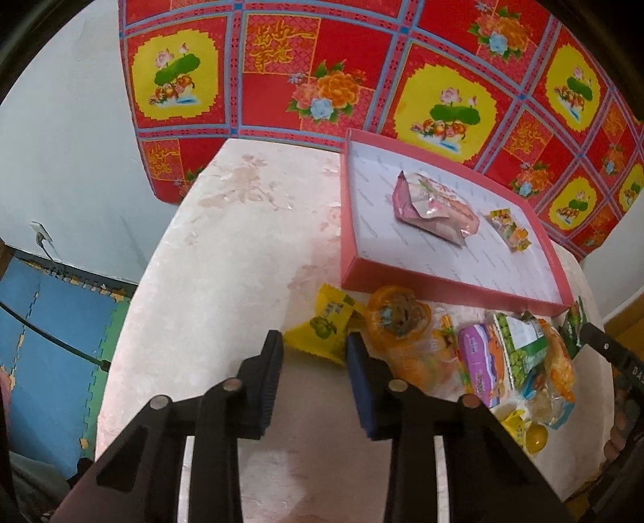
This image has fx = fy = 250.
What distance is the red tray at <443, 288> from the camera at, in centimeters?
14.3 centimeters
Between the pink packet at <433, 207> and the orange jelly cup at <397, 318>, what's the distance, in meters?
0.094 meters
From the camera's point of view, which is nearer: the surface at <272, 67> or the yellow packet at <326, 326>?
The yellow packet at <326, 326>
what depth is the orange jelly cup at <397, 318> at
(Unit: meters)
0.131 meters
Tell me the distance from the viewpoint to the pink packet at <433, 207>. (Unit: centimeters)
16.6 centimeters
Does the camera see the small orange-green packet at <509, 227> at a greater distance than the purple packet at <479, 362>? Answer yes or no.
Yes
